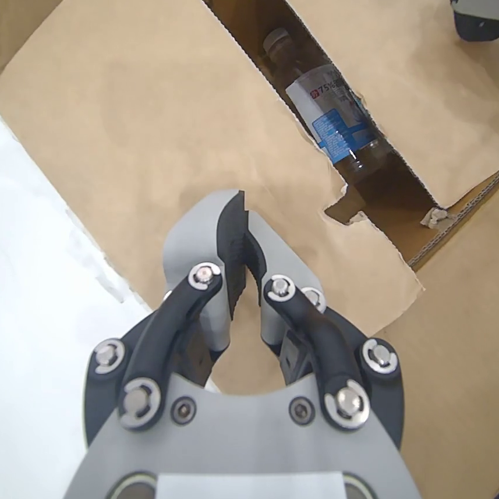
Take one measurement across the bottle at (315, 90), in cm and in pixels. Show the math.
True span ≈ 18.1 cm
Opposite edges: (272, 31), (373, 171)
Span in the image = √((373 − 272)² + (171 − 31)²) = 173 px
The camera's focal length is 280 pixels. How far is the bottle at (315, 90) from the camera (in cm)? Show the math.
Depth = focal length × true span / span in the image = 280 × 18.1 / 173 = 29.3 cm
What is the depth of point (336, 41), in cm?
18.2
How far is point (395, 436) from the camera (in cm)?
5.8
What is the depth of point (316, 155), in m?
0.147
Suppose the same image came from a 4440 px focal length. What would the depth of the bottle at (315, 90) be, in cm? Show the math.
Depth = focal length × true span / span in the image = 4440 × 18.1 / 173 = 464.5 cm
